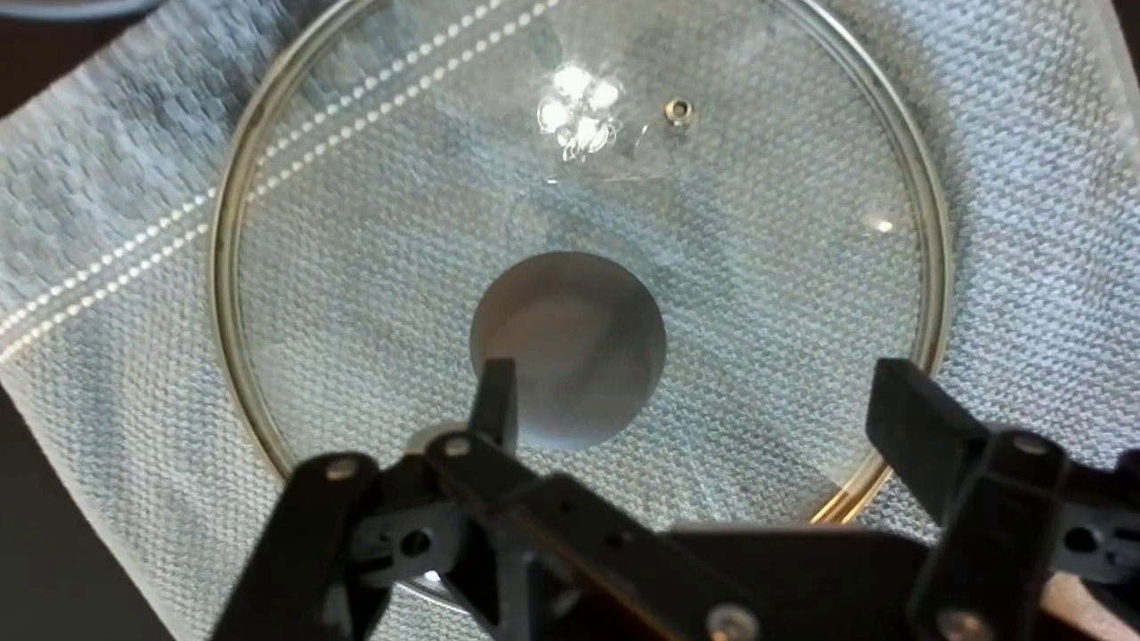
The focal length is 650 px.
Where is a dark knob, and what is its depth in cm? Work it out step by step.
Position in the image: (584, 348)
Endpoints: (517, 264), (625, 428)
Size in the image = sqrt((625 - 517)**2 + (428 - 264)**2) = 196 px
Real size ~ 6.1 cm
Distance = focal length * real size / size in the image = 650 * 6.1 / 196 = 20.2 cm
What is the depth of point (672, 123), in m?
0.220
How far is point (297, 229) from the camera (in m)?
0.236
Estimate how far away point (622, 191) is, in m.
0.229
